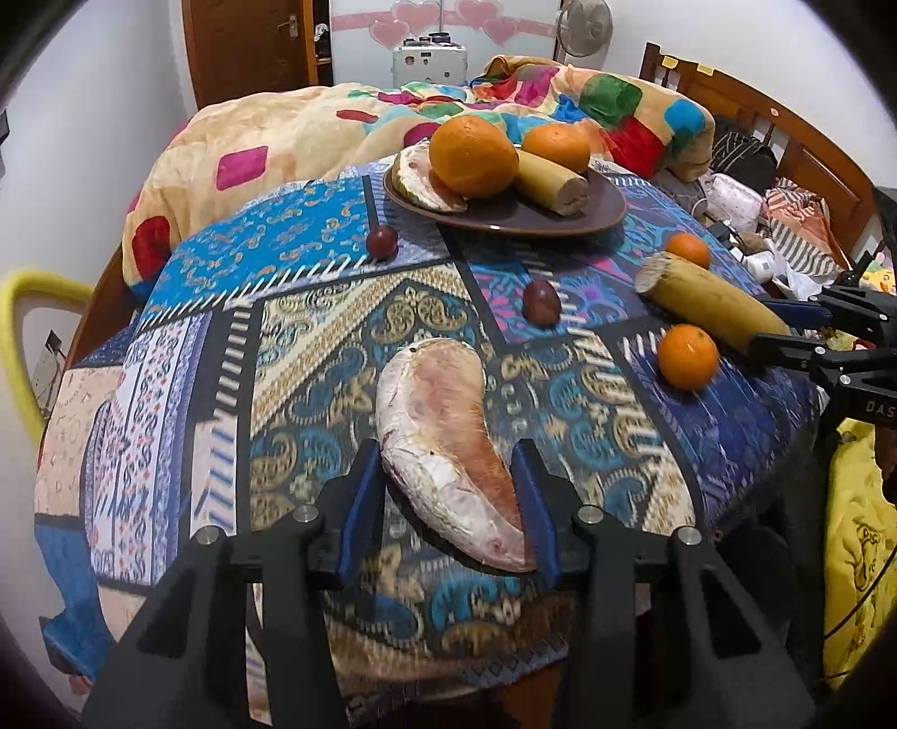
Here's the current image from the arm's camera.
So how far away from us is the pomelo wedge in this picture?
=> 10.5 cm
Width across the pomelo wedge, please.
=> 3.4 cm
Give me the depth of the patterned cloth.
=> 16.2 cm
